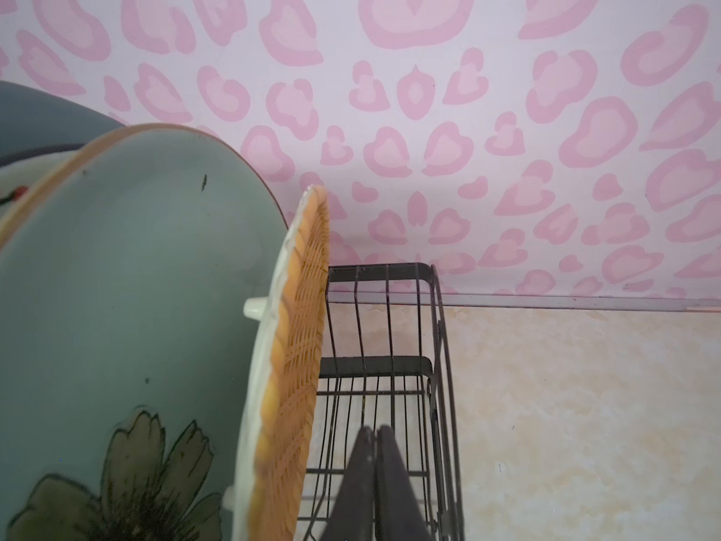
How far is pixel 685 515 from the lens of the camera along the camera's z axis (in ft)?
0.97

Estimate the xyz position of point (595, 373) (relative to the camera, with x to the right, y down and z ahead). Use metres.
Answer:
(0.316, 0.130, 0.392)

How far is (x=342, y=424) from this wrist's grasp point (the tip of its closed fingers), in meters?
0.34

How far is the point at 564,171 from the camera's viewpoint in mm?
351

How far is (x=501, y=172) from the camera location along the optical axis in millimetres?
366

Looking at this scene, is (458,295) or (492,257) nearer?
(492,257)

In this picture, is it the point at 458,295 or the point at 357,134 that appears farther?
the point at 458,295

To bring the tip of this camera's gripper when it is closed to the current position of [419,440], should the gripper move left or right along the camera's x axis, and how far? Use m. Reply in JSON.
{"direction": "right", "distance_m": 0.071}

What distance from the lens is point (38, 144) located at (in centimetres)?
11.0

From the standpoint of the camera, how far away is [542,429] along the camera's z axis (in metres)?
0.36

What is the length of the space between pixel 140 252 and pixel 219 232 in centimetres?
4.7

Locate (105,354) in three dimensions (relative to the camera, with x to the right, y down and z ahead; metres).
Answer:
(-0.084, 0.026, 0.103)

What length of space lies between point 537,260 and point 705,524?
0.31m

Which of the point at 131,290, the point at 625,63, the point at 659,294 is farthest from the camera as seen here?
the point at 659,294

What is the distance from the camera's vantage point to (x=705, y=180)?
32.9 centimetres

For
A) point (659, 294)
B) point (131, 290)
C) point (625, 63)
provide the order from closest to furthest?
point (131, 290), point (625, 63), point (659, 294)

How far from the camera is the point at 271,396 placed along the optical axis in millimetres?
85

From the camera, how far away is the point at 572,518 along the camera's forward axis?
0.31 meters

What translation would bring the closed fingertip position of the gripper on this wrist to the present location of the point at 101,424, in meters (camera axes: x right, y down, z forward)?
(-0.087, -0.004, 0.007)

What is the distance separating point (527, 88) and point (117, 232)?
0.36 m

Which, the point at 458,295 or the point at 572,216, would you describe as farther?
the point at 458,295

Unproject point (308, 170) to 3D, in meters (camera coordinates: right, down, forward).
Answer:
(-0.069, -0.124, 0.408)

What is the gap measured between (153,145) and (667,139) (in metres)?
0.46

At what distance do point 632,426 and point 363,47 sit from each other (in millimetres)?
504

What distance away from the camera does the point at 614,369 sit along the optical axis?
1.286 ft

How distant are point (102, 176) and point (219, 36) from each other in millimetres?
308

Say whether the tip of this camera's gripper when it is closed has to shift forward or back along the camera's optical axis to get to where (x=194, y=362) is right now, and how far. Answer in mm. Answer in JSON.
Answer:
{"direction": "forward", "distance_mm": 52}
